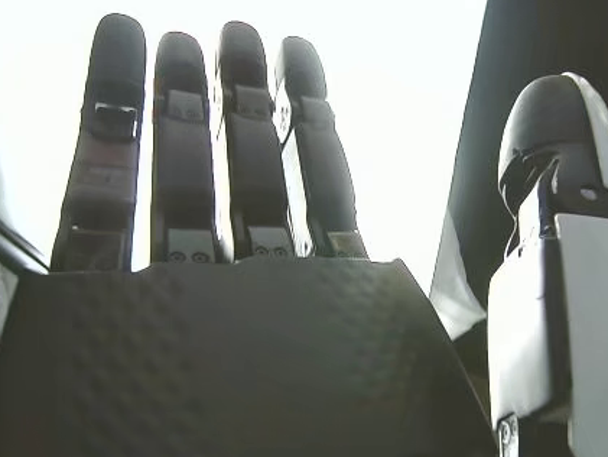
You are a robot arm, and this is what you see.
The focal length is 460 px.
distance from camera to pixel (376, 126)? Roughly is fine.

Around 23 in

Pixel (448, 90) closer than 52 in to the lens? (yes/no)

Yes

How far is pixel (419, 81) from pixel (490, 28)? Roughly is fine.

Around 6 in

